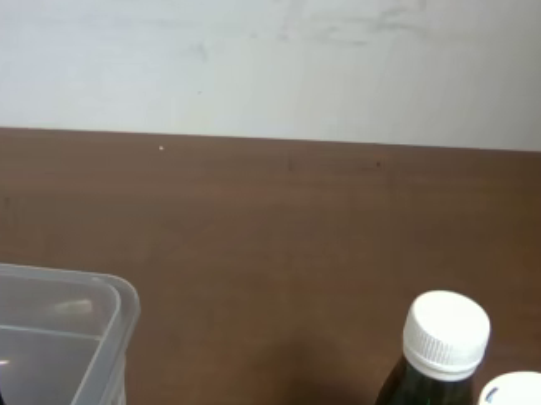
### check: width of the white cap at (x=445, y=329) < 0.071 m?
Yep.

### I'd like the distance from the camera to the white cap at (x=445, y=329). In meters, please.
Approximately 0.194 m.

